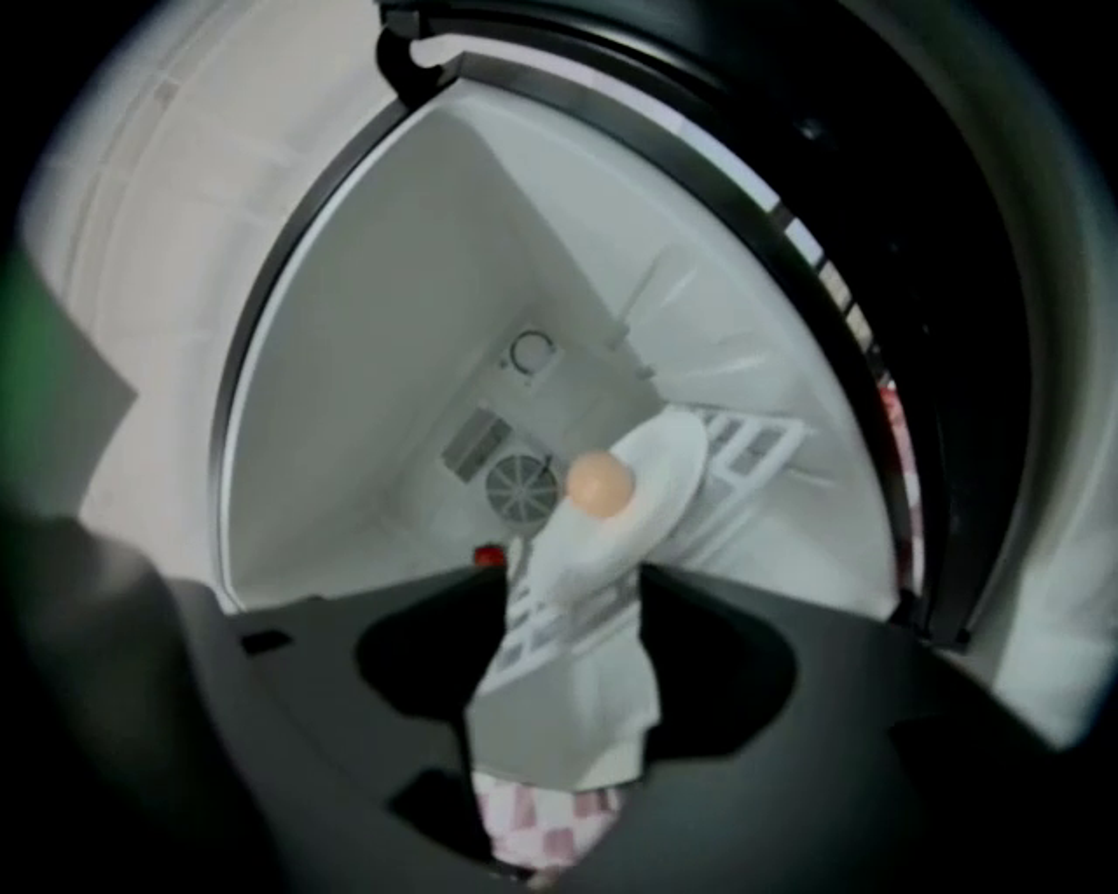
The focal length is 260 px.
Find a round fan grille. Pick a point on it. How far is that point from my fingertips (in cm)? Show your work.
Where the fingertips would meet: pixel (547, 564), depth: about 10.7 cm
Round fan grille: pixel (521, 489), depth: about 28.2 cm
Forward = object depth - fingertip depth = 28.2 - 10.7 = 17.5 cm
Right of the fingertips: about -3.9 cm
Down from the fingertips: about 0.0 cm
Straight-line distance = sqrt(forward^2 + right^2 + down^2) = sqrt(17.5^2 + (-3.9)^2 + 0.0^2) = 17.9 cm
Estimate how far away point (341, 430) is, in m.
0.152
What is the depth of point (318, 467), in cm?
15.0
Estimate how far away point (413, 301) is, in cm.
12.7
